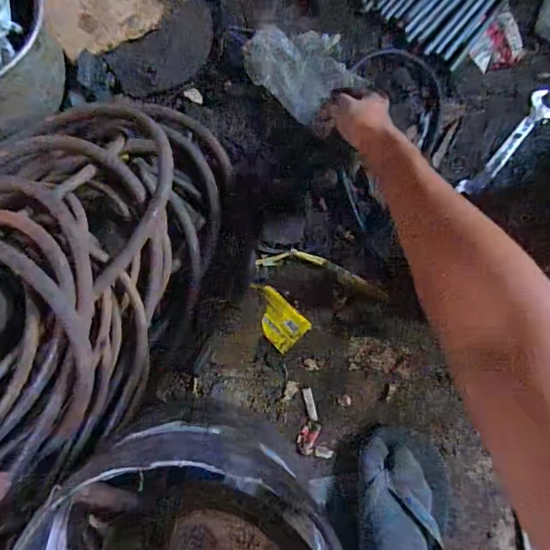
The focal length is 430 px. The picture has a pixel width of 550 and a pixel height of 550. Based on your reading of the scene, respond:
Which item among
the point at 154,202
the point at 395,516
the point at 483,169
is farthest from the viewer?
the point at 483,169

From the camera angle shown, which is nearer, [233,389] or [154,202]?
[154,202]

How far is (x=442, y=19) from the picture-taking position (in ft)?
2.190

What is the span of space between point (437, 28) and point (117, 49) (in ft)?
1.590

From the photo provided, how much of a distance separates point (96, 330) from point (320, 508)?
35.1cm

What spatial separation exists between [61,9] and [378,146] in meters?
0.512

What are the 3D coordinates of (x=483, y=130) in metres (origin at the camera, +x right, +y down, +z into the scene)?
(0.321, -0.221, 0.656)

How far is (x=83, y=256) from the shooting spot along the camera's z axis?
0.416 m

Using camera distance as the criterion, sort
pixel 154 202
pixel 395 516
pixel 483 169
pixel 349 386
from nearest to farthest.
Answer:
pixel 154 202
pixel 395 516
pixel 349 386
pixel 483 169

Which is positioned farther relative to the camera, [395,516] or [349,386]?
[349,386]

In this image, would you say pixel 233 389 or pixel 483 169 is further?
pixel 483 169

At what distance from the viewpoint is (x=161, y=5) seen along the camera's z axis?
64.1 cm

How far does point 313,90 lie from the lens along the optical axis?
1.931ft

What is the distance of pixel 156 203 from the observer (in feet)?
1.480

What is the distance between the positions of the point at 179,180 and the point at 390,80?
14.00 inches

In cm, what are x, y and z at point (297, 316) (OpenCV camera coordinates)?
(3.0, 5.7, 58.0)

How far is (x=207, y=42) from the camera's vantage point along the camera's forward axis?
24.86 inches

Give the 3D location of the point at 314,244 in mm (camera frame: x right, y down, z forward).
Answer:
(57, -43, 606)

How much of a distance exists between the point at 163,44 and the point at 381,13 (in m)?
0.339

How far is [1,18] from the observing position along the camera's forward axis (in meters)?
0.473

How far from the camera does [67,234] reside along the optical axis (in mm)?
411

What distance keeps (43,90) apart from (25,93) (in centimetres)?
3.1

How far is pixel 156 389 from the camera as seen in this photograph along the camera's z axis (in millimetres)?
522
